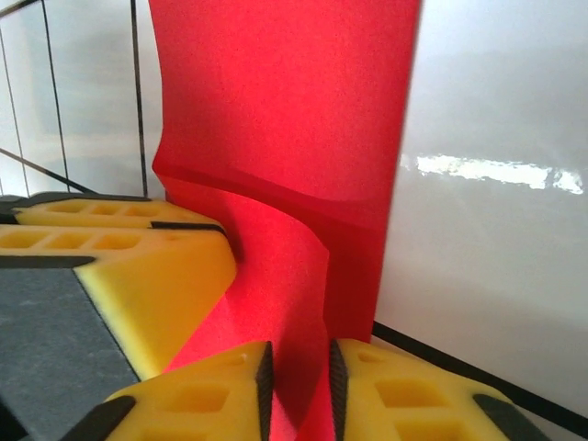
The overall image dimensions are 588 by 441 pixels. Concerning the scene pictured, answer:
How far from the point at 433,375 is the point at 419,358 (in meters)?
0.013

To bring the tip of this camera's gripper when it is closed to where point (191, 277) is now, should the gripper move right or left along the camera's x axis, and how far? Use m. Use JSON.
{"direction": "left", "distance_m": 0.029}

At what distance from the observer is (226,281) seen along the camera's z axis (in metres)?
0.106

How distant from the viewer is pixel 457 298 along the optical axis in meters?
0.074

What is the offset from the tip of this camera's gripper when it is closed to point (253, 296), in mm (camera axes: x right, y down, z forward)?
(-14, -13, 18)

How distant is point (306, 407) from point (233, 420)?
4.9 centimetres

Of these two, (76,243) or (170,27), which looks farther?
(170,27)

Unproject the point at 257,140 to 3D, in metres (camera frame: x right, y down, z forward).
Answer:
(-0.010, -0.023, 0.101)

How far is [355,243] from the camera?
0.087 metres

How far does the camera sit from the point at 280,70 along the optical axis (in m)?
0.092

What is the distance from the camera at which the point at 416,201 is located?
0.247ft

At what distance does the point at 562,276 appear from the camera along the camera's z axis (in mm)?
61

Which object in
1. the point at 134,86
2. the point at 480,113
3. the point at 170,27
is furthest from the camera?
the point at 134,86

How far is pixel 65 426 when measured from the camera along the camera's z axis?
0.091 metres

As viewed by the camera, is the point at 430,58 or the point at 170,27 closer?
the point at 430,58

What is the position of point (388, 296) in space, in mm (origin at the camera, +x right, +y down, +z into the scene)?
(22, 17, 84)

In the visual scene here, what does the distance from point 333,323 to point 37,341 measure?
70mm

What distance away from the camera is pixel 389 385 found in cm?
7.0

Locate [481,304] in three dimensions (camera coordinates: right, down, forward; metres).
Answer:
(0.037, 0.016, 0.071)

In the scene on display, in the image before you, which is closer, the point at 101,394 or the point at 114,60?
the point at 101,394

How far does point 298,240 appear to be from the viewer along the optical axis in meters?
0.097

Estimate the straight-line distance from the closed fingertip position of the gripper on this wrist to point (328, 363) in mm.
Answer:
7

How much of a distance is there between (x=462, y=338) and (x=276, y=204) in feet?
0.184

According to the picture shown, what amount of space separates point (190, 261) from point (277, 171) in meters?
0.033

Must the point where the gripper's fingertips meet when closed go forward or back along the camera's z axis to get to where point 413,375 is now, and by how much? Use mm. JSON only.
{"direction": "back", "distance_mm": 24}

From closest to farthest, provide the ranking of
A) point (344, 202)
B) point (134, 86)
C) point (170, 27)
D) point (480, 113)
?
1. point (480, 113)
2. point (344, 202)
3. point (170, 27)
4. point (134, 86)
